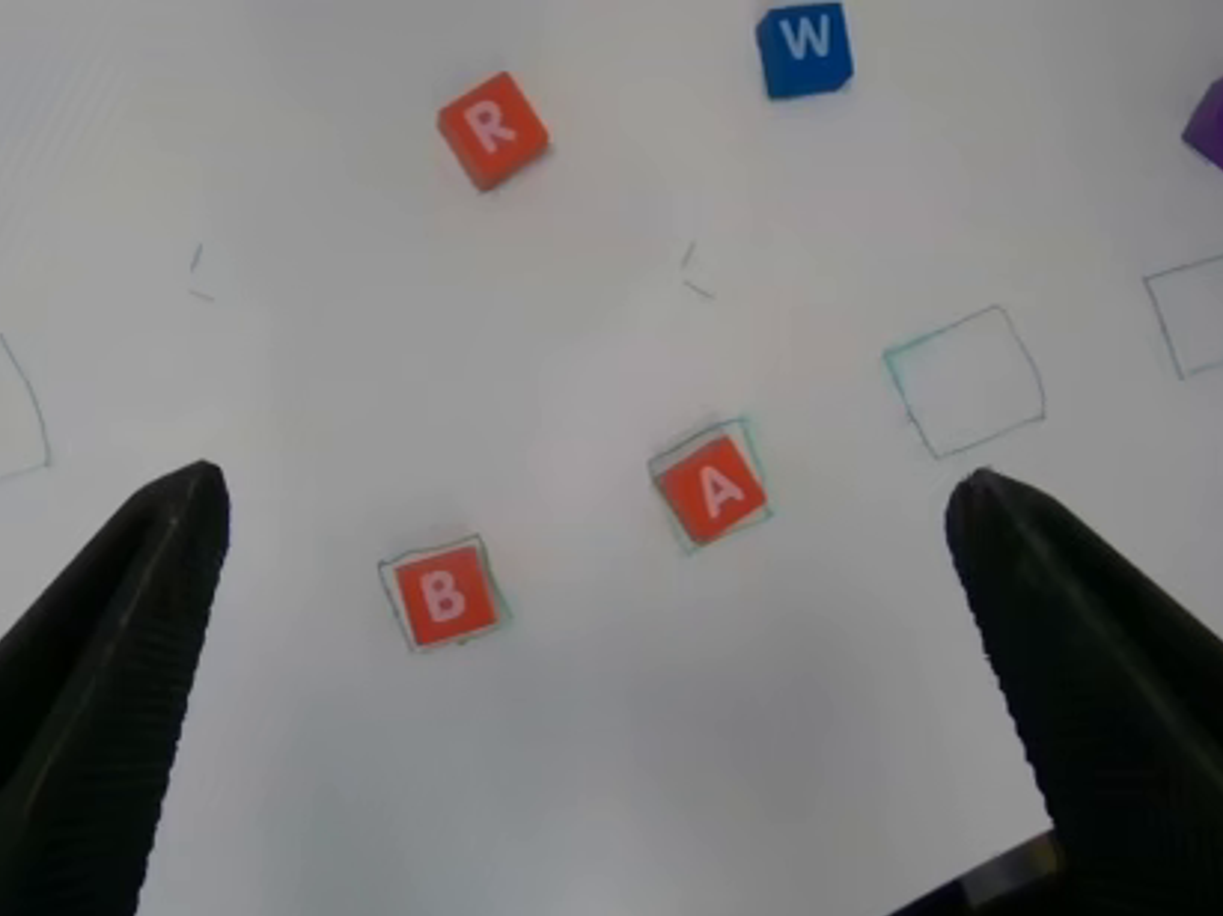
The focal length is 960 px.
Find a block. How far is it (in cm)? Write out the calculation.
Location: (495, 132)
Edges: (467, 92), (518, 169)
Apparent size = sqrt((518 - 467)**2 + (169 - 92)**2) = 92 px
Actual size ~ 3.2 cm
Distance = focal length * actual size / apparent size = 960 * 3.2 / 92 = 33.4 cm
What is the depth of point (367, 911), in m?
0.354
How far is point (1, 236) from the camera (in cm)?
33.9
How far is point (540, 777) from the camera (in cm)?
36.3
